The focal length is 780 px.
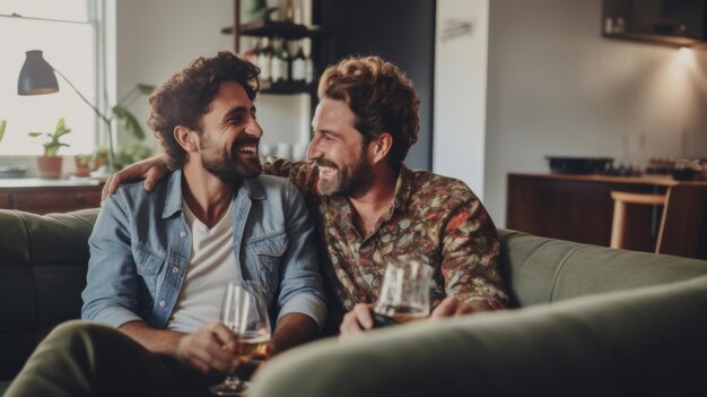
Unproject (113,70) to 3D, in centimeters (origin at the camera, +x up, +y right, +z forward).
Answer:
(86, -162, 526)

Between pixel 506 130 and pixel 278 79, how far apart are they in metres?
1.64

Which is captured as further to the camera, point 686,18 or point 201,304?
point 686,18

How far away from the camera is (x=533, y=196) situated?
522cm

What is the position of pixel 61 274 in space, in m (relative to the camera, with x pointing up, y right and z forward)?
(-0.20, -0.76, 2.04)

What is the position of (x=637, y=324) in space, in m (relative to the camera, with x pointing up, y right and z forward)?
(-0.15, 0.33, 0.91)

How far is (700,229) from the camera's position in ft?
11.6

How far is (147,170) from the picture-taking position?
6.93 ft

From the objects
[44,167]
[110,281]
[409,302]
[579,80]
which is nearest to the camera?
[409,302]

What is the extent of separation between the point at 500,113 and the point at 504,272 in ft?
10.3

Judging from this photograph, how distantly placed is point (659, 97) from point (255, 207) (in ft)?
16.5

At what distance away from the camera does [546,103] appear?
5.36m

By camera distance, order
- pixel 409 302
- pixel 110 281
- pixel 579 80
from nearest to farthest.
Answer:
pixel 409 302 → pixel 110 281 → pixel 579 80

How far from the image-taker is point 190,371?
1.66 m

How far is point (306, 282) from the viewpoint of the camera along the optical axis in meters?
2.02

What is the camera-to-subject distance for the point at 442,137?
17.3ft

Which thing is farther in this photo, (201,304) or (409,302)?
(201,304)

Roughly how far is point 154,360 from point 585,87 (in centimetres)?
475

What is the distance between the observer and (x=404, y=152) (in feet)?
7.45

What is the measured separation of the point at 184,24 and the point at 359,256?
12.6 ft

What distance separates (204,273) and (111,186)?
333 mm

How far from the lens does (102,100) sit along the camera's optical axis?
17.5ft

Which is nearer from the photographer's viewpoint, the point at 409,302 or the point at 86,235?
the point at 409,302
